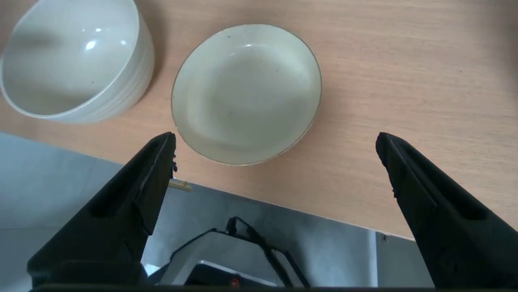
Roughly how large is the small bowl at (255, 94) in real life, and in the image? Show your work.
Actual span: about 14.6 cm
Endpoints: (171, 94), (320, 94)
Span in the image = 320 - 171 = 149 px
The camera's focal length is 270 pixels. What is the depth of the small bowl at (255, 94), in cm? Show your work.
Depth = focal length * actual span / span in the image = 270 * 14.6 / 149 = 26.5 cm
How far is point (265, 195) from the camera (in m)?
0.25
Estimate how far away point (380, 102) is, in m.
0.25
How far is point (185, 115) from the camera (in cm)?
26.4
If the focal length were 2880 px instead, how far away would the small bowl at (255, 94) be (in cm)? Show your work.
Depth = focal length * actual span / span in the image = 2880 * 14.6 / 149 = 282.2 cm
